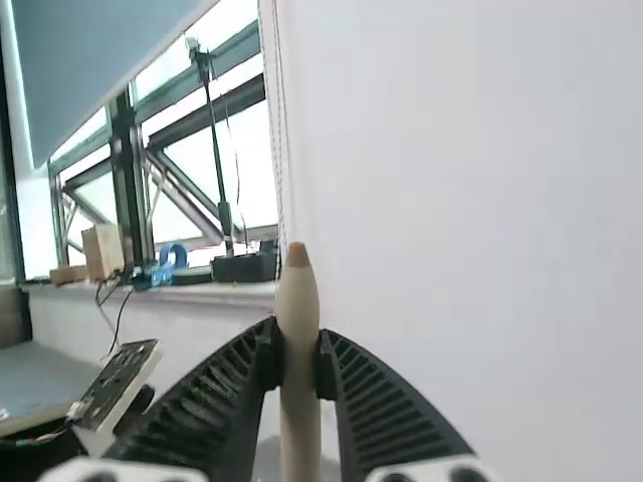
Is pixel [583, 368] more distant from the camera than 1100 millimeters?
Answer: No
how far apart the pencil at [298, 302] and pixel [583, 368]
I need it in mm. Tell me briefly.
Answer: I'd say 458 millimeters.
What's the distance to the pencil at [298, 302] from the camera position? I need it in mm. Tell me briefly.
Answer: The pencil at [298, 302] sits about 123 millimeters away.
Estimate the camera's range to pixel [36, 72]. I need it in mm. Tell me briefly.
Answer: Roughly 2129 millimeters from the viewpoint.
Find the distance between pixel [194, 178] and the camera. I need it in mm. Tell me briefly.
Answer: About 1567 millimeters from the camera.
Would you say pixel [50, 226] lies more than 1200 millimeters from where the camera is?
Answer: Yes
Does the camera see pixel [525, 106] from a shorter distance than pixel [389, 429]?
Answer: No
